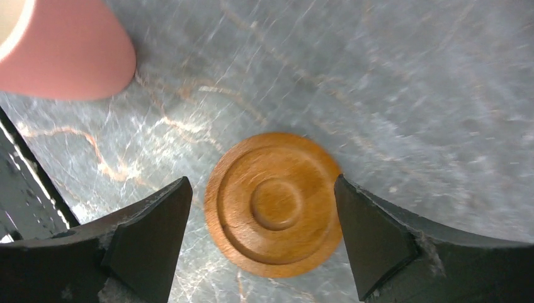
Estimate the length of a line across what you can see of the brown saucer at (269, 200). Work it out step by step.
Actual size ≈ 10.9 cm
Edges: (271, 133), (274, 277)
Size in the image = √((274 - 271)² + (277 - 133)²) = 144 px
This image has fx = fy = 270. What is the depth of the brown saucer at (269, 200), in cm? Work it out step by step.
Distance = focal length × actual size / size in the image = 270 × 10.9 / 144 = 20.4 cm
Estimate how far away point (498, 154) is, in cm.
20.5
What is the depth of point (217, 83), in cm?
21.8
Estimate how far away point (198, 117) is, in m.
0.219
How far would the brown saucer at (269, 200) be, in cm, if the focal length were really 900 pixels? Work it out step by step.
Distance = focal length × actual size / size in the image = 900 × 10.9 / 144 = 68.1 cm
